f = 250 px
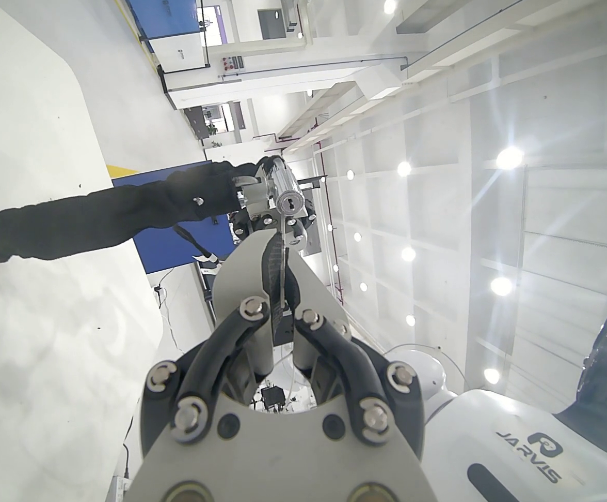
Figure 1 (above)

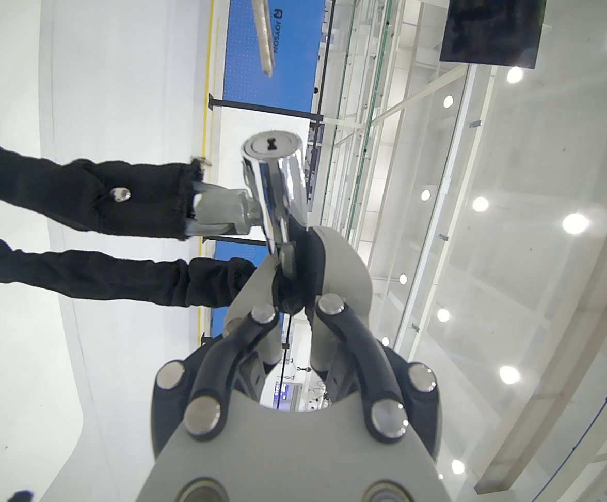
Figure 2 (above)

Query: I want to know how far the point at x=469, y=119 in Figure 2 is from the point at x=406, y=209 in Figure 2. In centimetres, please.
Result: 180 cm
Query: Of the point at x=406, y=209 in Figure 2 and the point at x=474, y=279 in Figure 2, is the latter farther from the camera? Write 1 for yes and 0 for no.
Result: 0
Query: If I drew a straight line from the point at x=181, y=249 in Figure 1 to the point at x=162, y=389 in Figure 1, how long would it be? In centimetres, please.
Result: 105 cm
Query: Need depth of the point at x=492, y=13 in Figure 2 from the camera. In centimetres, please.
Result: 193 cm
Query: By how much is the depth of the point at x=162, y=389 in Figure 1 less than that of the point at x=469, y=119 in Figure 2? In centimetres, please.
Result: 303 cm
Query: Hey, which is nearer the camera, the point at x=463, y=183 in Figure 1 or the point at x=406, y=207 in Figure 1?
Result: the point at x=463, y=183 in Figure 1
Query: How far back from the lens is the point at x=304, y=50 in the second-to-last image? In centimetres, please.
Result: 354 cm
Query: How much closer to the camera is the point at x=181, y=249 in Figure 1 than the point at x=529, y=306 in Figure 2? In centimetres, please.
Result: 238 cm
